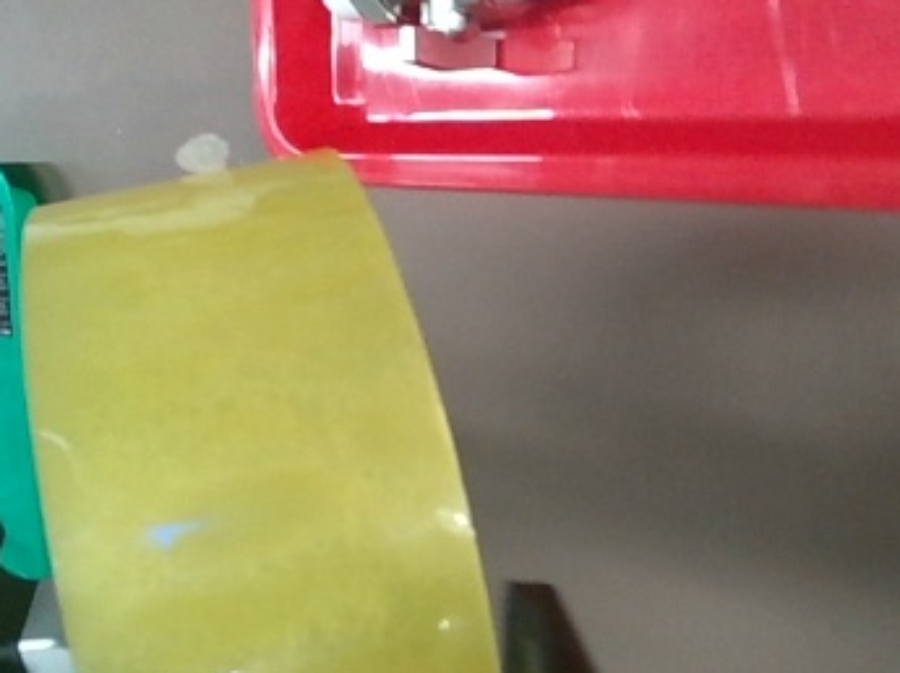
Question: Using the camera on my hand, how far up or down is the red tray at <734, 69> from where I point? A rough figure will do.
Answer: 10 cm up

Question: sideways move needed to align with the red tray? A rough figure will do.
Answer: 14 cm right

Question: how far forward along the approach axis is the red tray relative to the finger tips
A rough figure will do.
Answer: Approximately 17 cm

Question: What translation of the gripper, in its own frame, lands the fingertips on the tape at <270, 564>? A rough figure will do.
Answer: 0 cm right, 3 cm up, 4 cm back

